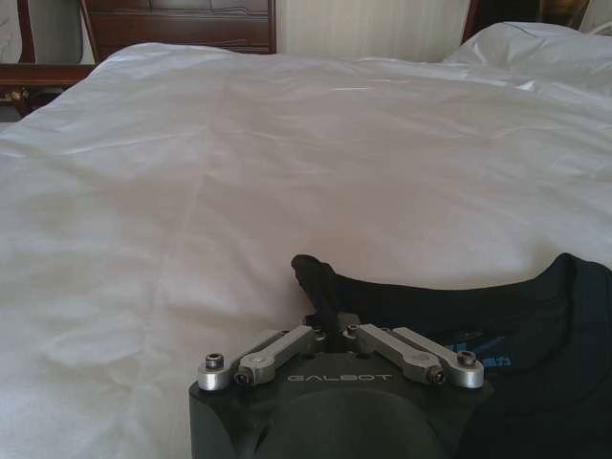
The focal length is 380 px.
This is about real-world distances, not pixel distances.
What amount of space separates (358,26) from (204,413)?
325.5 centimetres

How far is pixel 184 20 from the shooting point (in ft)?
7.51

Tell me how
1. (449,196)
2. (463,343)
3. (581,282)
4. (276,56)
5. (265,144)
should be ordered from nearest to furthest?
1. (463,343)
2. (581,282)
3. (449,196)
4. (265,144)
5. (276,56)

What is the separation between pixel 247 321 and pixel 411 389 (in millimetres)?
111

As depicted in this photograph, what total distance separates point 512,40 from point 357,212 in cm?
107.8

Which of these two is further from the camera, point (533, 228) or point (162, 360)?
point (533, 228)

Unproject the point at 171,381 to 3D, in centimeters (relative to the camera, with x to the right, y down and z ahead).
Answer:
(-6.3, 6.8, 17.5)

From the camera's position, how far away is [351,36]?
9.561ft

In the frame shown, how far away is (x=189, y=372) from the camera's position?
18.0 cm

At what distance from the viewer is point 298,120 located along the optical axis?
535mm

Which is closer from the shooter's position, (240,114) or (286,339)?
(286,339)

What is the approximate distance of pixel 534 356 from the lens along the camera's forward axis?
21.0 cm

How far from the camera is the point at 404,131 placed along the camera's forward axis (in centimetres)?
51.5

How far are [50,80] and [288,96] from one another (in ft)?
2.67

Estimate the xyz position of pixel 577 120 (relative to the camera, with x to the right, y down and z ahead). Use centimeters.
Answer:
(39.8, -17.0, 55.5)

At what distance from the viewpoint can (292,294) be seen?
0.23 meters

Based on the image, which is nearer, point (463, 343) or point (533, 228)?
point (463, 343)

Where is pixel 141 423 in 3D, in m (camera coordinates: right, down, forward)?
(-0.071, 0.080, 0.159)

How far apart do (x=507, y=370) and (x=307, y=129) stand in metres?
0.38

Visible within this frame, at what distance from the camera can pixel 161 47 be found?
3.438ft

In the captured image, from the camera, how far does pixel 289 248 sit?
27.2 centimetres

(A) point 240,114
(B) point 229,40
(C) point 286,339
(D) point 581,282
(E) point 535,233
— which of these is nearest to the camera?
(C) point 286,339

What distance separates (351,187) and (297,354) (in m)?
0.23
